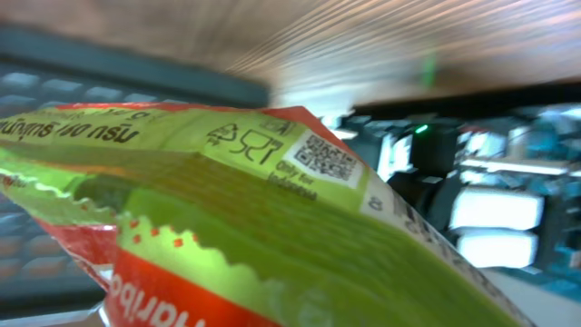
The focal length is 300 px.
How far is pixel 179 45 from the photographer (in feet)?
0.915

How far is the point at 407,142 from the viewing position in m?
0.391

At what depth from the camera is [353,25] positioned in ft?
0.625

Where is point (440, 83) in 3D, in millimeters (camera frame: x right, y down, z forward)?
(153, -79, 292)

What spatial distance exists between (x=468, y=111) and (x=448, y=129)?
35 millimetres

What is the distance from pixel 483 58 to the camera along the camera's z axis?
0.216 metres

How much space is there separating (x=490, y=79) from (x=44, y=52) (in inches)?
17.02

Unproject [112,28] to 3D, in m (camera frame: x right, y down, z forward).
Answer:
(-0.156, -0.119, 0.258)

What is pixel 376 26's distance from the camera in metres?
0.188

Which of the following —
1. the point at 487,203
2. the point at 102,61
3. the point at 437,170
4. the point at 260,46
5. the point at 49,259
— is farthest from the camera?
the point at 487,203

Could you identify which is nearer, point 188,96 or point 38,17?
point 38,17

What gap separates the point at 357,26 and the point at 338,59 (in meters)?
0.071

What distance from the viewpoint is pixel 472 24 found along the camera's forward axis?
169mm

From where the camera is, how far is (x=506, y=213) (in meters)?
0.410

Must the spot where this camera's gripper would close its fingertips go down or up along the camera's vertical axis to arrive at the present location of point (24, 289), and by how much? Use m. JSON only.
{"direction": "down", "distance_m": 0.090}

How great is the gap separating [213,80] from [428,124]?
0.274 meters

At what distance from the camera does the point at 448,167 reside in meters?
0.353

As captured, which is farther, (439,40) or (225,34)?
(225,34)

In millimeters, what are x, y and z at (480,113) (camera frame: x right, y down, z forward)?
(203, -51, 308)

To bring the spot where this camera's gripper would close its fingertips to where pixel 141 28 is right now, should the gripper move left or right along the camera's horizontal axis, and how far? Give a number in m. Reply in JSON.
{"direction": "left", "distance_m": 0.125}

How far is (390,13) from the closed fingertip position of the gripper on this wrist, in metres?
0.154

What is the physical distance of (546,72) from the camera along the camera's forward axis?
0.744ft

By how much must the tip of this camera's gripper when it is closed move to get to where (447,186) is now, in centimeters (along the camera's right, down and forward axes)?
(18.9, -0.6, 25.2)

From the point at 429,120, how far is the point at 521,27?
0.645ft

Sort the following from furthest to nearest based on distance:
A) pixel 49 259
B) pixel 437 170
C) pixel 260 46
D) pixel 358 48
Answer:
pixel 437 170 → pixel 49 259 → pixel 260 46 → pixel 358 48

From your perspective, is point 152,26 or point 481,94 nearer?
point 152,26

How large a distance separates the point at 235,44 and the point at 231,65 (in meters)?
0.073
